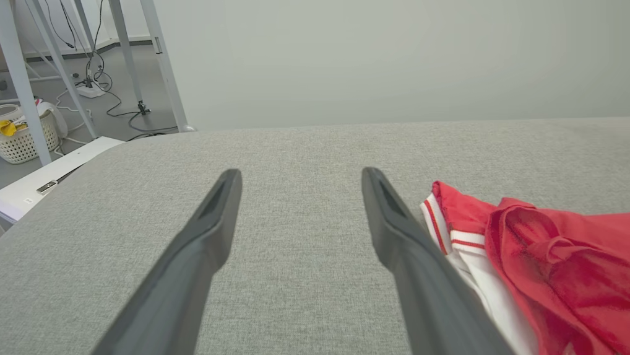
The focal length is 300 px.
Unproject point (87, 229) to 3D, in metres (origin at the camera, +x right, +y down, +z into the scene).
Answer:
(-0.218, 0.051, 0.273)

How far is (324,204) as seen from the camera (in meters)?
0.281

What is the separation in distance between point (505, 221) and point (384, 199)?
0.155 meters

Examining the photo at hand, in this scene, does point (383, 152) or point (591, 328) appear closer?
point (591, 328)

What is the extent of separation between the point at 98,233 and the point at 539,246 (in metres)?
0.345

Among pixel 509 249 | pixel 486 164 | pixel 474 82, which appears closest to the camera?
pixel 509 249

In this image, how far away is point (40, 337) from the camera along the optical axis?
19.2cm

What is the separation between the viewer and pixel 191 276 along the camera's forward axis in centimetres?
7.1

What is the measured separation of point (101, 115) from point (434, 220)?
65.17 inches

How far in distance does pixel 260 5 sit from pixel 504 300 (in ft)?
1.651

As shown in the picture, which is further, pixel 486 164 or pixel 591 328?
pixel 486 164

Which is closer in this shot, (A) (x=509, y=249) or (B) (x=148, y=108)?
(A) (x=509, y=249)

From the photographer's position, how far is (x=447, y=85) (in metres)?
0.584

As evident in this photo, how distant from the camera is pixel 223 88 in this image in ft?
1.873

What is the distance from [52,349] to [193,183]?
0.177 meters

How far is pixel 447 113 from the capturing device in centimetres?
62.0

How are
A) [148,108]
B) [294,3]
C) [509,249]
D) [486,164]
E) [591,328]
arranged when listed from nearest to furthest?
[591,328]
[509,249]
[486,164]
[294,3]
[148,108]

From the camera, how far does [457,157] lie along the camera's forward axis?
338 millimetres

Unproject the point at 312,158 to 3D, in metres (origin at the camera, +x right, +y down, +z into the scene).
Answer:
(-0.003, -0.021, 0.346)

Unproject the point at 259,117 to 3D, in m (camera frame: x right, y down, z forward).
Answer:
(-0.113, -0.123, 0.605)

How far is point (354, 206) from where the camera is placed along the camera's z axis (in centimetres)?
27.9

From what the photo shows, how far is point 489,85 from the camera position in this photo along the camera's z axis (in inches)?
23.18

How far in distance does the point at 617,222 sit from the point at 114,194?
1.415ft
